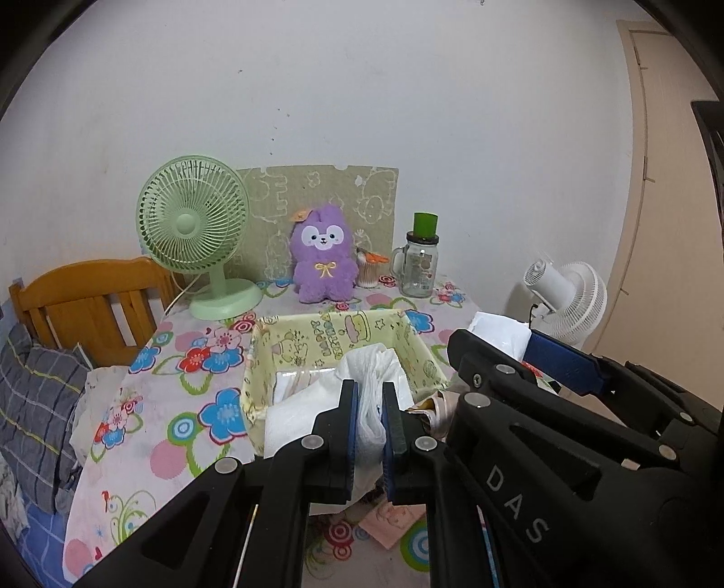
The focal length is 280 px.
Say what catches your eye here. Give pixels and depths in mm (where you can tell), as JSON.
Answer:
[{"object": "cotton-swab holder", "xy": [369, 269], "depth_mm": 633}, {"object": "wooden headboard", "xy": [90, 298]}, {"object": "purple plush bunny", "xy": [322, 253], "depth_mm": 559}, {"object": "yellow cartoon-print fabric bin", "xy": [398, 332], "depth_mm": 370}, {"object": "green desk fan", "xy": [194, 226], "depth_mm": 369}, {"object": "floral tablecloth", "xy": [181, 407], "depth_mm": 310}]

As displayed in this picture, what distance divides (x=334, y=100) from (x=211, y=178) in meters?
0.351

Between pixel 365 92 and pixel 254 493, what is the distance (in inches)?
27.96

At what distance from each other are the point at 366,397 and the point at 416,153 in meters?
0.662

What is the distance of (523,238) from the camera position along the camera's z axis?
76.5cm

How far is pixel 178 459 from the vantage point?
9.52 inches

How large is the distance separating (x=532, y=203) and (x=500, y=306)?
0.370 meters

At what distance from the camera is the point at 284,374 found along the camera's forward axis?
1.211ft

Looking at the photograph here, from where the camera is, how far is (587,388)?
94mm

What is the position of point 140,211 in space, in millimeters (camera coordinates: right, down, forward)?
(-383, -178, 333)

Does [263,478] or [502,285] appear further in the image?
[502,285]

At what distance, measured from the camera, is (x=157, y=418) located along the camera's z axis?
11.19 inches

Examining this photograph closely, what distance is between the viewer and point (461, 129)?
0.569 meters

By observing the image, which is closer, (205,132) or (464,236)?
(205,132)

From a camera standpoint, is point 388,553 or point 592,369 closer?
point 592,369

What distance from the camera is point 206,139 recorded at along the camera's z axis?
469 millimetres

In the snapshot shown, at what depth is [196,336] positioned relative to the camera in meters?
0.453

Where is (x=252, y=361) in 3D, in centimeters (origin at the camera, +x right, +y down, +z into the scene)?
(-11.7, 4.7, 27.0)
